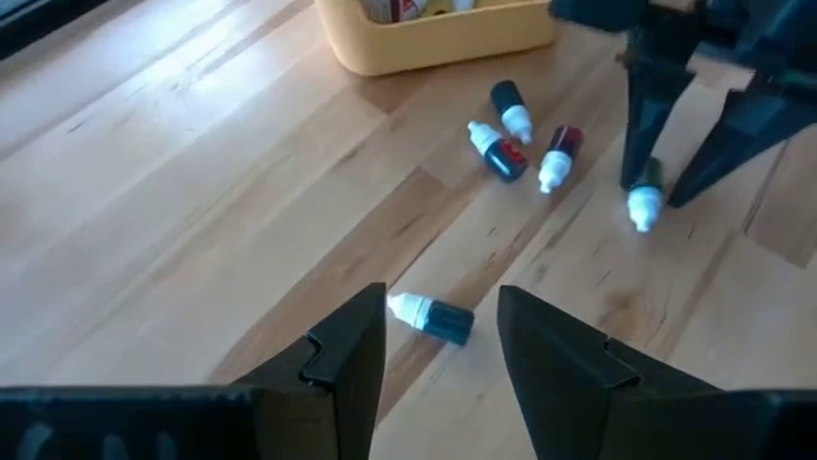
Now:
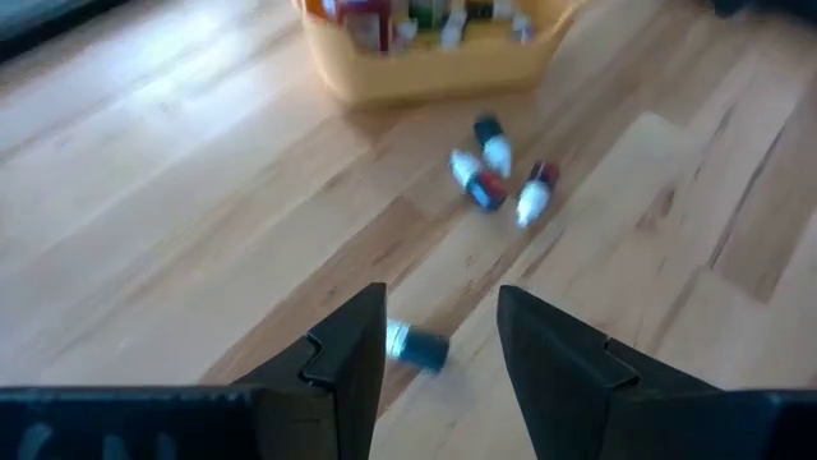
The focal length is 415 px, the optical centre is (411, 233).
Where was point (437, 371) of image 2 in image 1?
[461, 344]
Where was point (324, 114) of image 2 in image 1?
[337, 87]
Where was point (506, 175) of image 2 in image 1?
[526, 142]
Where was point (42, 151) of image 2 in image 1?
[58, 138]
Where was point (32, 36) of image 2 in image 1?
[39, 21]
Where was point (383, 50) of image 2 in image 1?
[395, 21]
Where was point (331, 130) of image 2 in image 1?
[344, 104]
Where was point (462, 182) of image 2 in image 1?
[481, 151]
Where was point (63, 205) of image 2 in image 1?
[81, 190]
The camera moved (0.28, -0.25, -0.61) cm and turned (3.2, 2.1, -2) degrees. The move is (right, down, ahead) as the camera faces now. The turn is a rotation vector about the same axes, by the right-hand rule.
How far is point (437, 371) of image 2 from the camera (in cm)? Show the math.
Same point in image 1: (461, 344)
Lens distortion: small
With the camera's turn undone = (461, 344) rotated by (-3.2, -2.1, 2) degrees = (442, 370)
Disparity in x = 442 - 437 = 5 px, too small to triangulate
Depth ≈ 22.3 cm
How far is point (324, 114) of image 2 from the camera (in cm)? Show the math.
Same point in image 1: (337, 87)
Lens distortion: small
With the camera's turn undone = (337, 87) rotated by (-3.2, -2.1, 2) degrees = (327, 109)
Disparity in y = 109 - 114 = -5 px, too small to triangulate
Depth ≈ 32.4 cm
